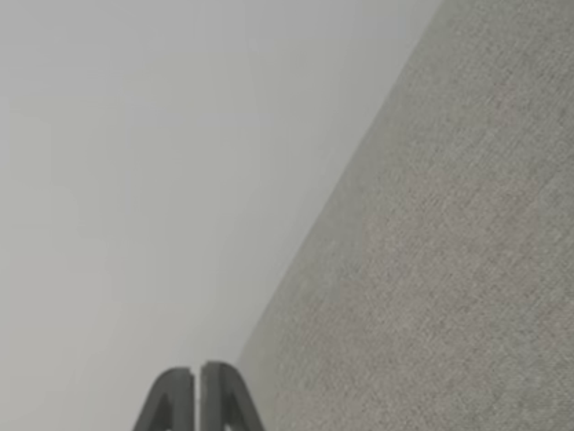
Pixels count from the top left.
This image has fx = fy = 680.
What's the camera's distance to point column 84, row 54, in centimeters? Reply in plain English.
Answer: Its depth is about 53.9 cm.
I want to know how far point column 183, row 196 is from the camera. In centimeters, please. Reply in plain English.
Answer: Close to 61.0 cm.
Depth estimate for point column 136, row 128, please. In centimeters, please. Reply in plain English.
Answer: Close to 57.6 cm.
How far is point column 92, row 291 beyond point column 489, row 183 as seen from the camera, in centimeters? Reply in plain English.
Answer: Looks like 35.0 cm.
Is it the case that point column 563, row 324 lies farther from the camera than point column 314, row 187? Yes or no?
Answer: No
